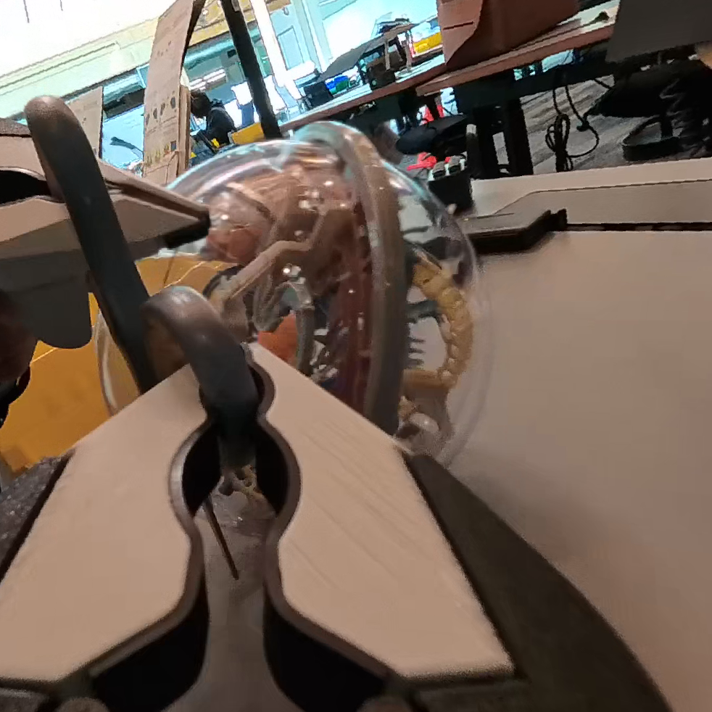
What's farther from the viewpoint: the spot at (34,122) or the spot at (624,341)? the spot at (624,341)
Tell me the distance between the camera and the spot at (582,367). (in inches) 15.9 inches
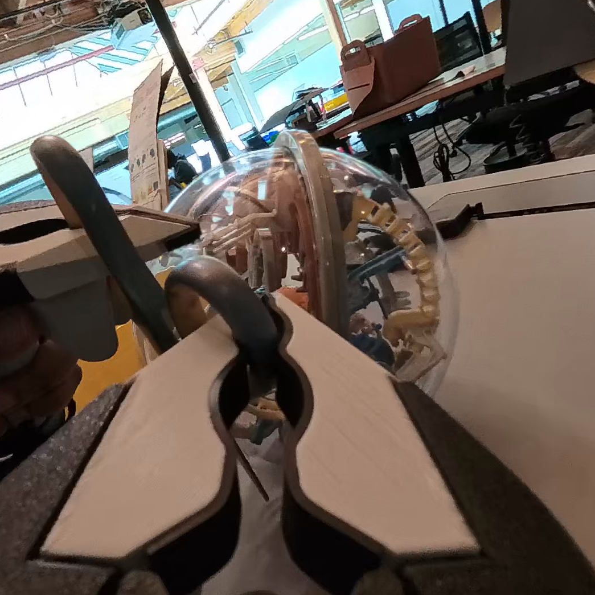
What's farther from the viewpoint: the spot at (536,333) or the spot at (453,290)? the spot at (536,333)
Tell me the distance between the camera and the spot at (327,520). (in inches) 2.6 inches
